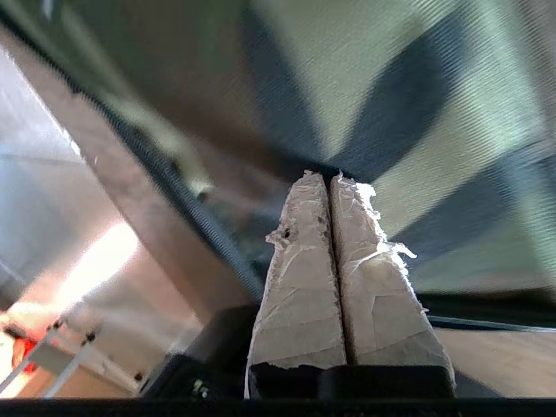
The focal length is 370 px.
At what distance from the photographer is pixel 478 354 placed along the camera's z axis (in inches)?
17.68

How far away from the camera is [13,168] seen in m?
0.739

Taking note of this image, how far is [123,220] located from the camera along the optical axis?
0.667 m

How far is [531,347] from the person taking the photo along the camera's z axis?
1.289 ft

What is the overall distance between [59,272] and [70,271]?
0.326 ft

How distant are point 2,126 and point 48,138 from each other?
0.383ft

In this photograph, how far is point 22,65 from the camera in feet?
1.623

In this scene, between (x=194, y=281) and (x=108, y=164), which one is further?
(x=194, y=281)

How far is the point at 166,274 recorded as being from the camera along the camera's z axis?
0.750 m

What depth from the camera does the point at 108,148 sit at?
0.531 m

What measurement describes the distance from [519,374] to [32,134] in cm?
77.4

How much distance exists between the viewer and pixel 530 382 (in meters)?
0.444

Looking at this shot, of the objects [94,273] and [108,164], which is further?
[94,273]

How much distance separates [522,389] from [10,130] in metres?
0.853

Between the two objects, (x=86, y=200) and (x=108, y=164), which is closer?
(x=108, y=164)

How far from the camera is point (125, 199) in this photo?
61.4 cm

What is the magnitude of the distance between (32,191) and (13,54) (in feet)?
1.217

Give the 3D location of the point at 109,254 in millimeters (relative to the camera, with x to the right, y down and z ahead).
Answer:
(-364, 101, 828)

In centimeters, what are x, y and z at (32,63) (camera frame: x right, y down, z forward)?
(-31.2, -18.5, 48.9)

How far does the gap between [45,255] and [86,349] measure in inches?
30.70

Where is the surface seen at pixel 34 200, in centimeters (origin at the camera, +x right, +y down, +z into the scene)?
(-51.2, -1.7, 80.8)

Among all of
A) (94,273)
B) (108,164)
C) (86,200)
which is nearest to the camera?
(108,164)

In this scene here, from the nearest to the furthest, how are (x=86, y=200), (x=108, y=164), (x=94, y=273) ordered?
(x=108, y=164)
(x=86, y=200)
(x=94, y=273)
